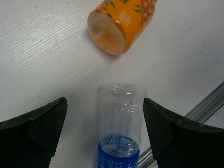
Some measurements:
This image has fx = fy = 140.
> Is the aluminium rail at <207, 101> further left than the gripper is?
no
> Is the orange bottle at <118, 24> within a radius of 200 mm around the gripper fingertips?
yes
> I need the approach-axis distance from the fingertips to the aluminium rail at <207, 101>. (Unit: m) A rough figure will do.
0.09 m
